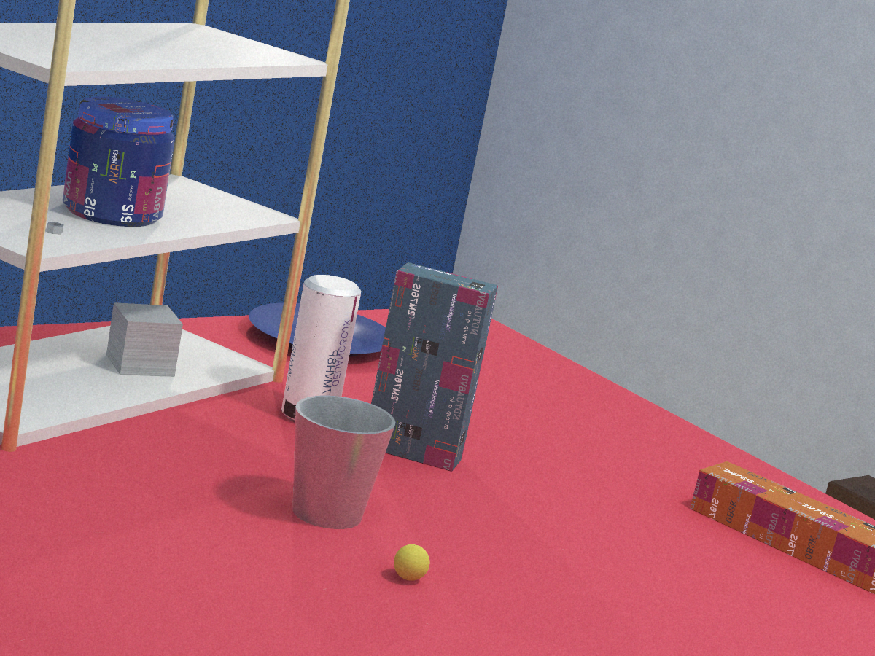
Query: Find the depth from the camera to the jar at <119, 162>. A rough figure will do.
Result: I'd estimate 1.6 meters.
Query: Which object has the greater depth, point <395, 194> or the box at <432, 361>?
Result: The more distant is point <395, 194>.
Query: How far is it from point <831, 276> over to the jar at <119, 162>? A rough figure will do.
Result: Roughly 3.0 meters in a straight line.
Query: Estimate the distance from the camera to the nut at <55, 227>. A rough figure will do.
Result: 1.5 meters.
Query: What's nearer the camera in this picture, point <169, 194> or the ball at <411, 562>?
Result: The ball at <411, 562> is in front.
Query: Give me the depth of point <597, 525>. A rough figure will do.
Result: That's 1.6 meters.
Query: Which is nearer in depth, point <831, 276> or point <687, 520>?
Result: That would be point <687, 520>.
